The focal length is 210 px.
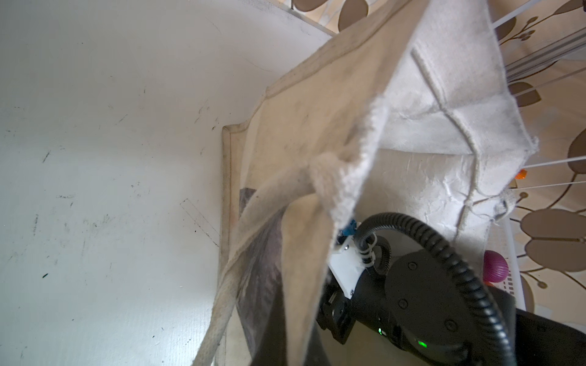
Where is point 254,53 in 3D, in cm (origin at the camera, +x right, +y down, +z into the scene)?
(-6.8, -22.4, 37.8)

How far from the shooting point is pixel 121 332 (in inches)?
9.14

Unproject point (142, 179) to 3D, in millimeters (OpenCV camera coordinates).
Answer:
(-194, -4, 265)

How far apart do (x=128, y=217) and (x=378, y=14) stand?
1.018ft

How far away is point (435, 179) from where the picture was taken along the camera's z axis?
0.685ft

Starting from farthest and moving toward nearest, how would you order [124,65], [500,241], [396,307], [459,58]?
[500,241] → [124,65] → [396,307] → [459,58]

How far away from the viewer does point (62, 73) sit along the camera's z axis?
0.244 m

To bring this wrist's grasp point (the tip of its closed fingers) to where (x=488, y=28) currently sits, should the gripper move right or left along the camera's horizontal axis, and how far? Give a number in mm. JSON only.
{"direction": "right", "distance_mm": 92}

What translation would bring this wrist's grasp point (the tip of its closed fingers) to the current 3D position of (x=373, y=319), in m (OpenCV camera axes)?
(0.082, 0.077, 0.109)

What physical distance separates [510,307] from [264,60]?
1.412ft

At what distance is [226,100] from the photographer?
33.7cm

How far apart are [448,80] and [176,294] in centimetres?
33.7

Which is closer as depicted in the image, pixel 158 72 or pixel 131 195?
pixel 131 195

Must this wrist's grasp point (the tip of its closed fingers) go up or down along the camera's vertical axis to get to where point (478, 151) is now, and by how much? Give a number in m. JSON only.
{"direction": "up", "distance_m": 0.075}

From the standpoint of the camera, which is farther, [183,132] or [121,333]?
[183,132]

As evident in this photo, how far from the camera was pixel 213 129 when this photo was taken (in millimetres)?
319

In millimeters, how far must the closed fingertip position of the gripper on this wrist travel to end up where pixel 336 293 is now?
151

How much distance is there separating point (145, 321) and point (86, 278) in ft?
0.258

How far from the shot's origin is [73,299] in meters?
0.218

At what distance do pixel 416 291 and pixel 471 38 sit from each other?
0.140m

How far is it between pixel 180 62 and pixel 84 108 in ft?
0.448

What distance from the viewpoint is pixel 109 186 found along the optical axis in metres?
0.247

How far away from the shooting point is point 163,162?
0.279 metres

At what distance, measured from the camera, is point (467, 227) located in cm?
20.8

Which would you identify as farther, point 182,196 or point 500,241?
point 500,241

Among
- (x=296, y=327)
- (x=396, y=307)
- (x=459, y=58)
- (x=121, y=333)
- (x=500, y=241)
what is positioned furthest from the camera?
(x=500, y=241)

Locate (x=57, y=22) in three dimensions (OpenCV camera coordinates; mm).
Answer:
(-287, -185, 250)
